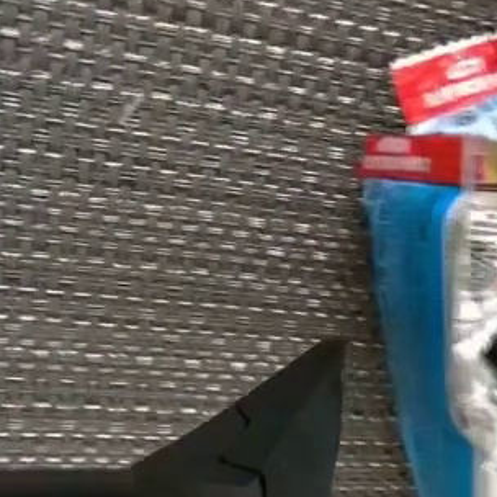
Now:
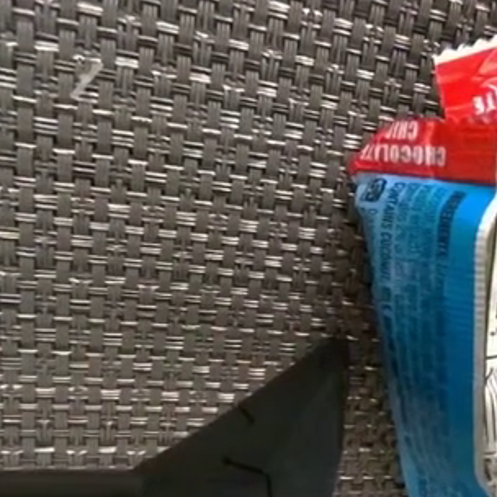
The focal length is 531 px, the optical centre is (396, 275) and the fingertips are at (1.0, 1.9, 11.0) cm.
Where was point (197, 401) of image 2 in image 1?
[214, 369]
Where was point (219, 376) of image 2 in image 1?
[232, 348]
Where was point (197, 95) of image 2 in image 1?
[213, 119]
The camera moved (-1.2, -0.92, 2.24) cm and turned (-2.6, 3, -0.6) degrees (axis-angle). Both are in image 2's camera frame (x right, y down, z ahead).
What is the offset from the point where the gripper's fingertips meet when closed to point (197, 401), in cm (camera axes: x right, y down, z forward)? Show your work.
In image 1: (214, 369)
Lens distortion: small
Corrected for the turn = (214, 369) rotated by (2.6, -3, 0.6) degrees = (183, 344)
Disparity in y = 344 - 401 = -57 px
Pixels from centre = 344 - 275 = 69 px
Depth = (focal length * move down - pixels from centre * move ahead) / disparity = (531 * (-0.92) - 69 * 2.24) / (-57) = (-488.52 - 154.56) / (-57) = -643.08 / (-57) = 11.3 cm
Right of the camera = (x - centre x) * depth / focal length = (197 - 396) * 11.3 / 531 = -4.2 cm
Down from the camera = (y - centre y) * depth / focal length = (401 - 275) * 11.3 / 531 = 2.7 cm
Offset = (right, down, depth) - fingertips = (-4.2, 2.7, 11.3) - (1.0, 1.9, 11.0) = (-5.2, 0.8, 0.3) cm
Would the fingertips close on that exact spot? no
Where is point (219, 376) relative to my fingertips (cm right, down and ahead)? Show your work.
In image 1: (232, 348)
Lens distortion: small
Corrected for the turn = (232, 348) rotated by (2.6, -3, 0.6) degrees = (201, 323)
Disparity in y = 323 - 376 = -53 px
Pixels from centre = 323 - 275 = 48 px
Depth = (focal length * move down - pixels from centre * move ahead) / disparity = (531 * (-0.92) - 48 * 2.24) / (-53) = (-488.52 - 107.52) / (-53) = -596.04 / (-53) = 11.2 cm
Right of the camera = (x - centre x) * depth / focal length = (219 - 396) * 11.2 / 531 = -3.7 cm
Down from the camera = (y - centre y) * depth / focal length = (376 - 275) * 11.2 / 531 = 2.1 cm
Offset = (right, down, depth) - fingertips = (-3.7, 2.1, 11.2) - (1.0, 1.9, 11.0) = (-4.7, 0.2, 0.2) cm
Would the fingertips close on that exact spot? maybe
